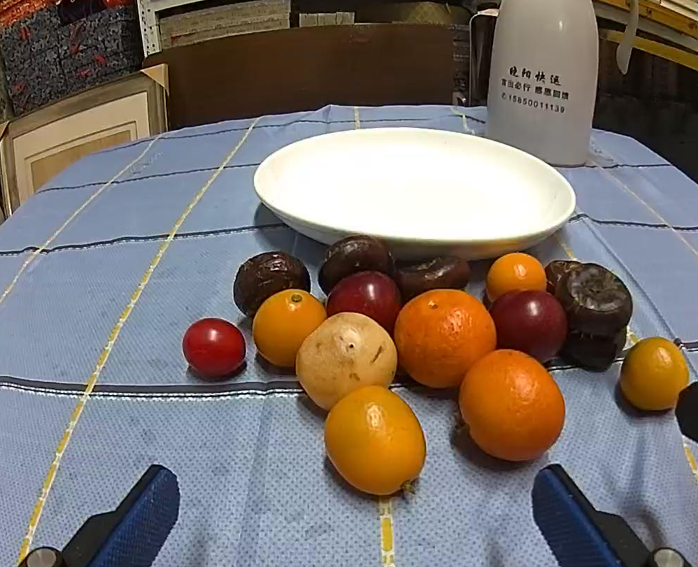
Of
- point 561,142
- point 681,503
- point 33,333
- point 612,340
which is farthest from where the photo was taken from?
point 561,142

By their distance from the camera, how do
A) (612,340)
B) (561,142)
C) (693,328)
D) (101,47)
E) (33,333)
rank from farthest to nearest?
(101,47), (561,142), (33,333), (693,328), (612,340)

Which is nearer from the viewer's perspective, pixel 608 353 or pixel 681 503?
pixel 681 503

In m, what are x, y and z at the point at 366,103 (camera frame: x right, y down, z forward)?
(0.048, -0.532, 1.185)

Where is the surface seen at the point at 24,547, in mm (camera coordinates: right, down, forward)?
(-147, 108, 122)

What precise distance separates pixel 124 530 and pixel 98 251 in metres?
0.32

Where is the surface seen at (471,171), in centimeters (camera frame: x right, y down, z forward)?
(12.0, -11.5, 41.1)

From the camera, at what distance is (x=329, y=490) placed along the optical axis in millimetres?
154

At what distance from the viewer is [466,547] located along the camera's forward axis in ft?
0.43

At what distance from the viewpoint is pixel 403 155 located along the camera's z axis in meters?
0.43

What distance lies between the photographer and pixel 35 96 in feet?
3.63

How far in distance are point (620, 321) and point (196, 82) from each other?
125.1cm

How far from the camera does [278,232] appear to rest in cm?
32.9

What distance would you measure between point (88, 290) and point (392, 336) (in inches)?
9.16

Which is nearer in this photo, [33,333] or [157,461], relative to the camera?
[157,461]

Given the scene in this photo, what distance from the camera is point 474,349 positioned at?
0.18 m

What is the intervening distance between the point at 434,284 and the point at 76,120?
133.7 centimetres

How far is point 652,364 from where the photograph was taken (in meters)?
0.16

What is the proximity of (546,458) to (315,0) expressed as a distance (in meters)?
1.34

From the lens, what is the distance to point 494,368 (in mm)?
154

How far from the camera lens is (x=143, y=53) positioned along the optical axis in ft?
3.66

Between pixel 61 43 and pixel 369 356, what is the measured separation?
156.7cm

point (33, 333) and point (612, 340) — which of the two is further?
point (33, 333)
